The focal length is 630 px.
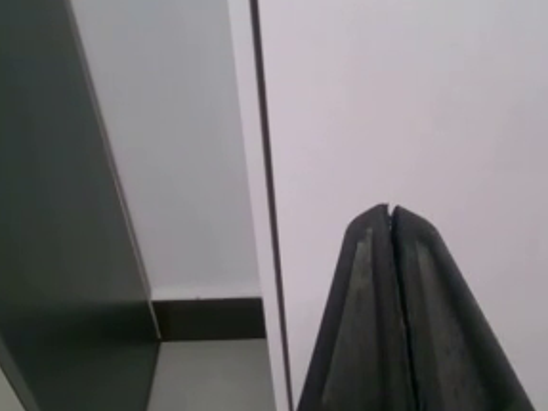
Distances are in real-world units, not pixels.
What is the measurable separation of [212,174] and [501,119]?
409mm

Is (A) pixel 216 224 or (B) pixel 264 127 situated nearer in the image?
(B) pixel 264 127

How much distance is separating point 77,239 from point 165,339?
0.977 feet

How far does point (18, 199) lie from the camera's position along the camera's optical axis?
1.558ft

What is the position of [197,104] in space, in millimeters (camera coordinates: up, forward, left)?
(98, 636, 73)

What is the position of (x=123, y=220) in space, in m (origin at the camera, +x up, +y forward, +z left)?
(-0.018, 0.713, 0.165)

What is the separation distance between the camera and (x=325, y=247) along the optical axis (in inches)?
14.77

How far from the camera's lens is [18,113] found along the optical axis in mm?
482

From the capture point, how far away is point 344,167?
1.117 feet

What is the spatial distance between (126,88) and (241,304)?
0.308 m

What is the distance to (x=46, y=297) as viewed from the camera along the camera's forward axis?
0.512m

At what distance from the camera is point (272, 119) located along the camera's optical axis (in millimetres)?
323

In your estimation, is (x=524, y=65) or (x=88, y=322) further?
(x=88, y=322)

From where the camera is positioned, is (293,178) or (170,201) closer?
(293,178)

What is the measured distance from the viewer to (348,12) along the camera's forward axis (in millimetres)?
290

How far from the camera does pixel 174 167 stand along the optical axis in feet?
2.242

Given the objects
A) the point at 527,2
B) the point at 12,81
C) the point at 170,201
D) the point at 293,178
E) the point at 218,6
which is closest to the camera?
the point at 527,2

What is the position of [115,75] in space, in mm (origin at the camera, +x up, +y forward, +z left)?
(122, 624, 149)

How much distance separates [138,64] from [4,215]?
22.1 centimetres

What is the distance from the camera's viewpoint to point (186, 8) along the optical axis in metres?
0.581

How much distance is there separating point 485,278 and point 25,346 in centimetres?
33.1

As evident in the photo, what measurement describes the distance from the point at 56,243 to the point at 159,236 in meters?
0.211

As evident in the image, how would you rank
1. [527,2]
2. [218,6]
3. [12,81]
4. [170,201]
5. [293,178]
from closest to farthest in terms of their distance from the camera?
[527,2]
[293,178]
[12,81]
[218,6]
[170,201]
